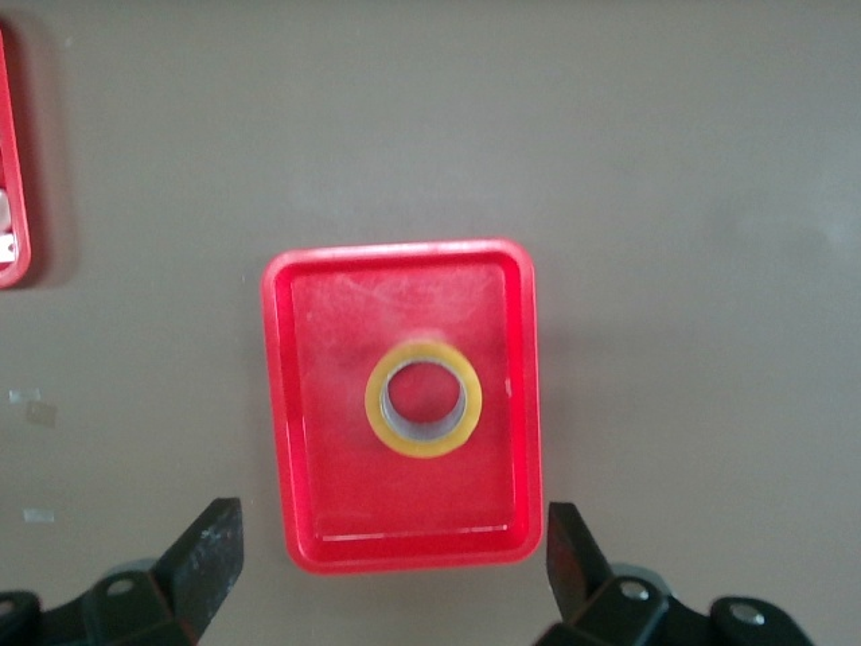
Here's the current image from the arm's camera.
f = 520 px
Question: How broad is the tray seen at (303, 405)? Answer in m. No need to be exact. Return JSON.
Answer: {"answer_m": 0.27}

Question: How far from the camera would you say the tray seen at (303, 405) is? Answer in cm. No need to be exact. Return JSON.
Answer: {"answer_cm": 55}

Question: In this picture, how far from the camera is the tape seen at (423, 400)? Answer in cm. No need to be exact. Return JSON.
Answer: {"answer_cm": 55}

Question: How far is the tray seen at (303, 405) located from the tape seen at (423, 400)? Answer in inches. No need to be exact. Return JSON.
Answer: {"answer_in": 5}

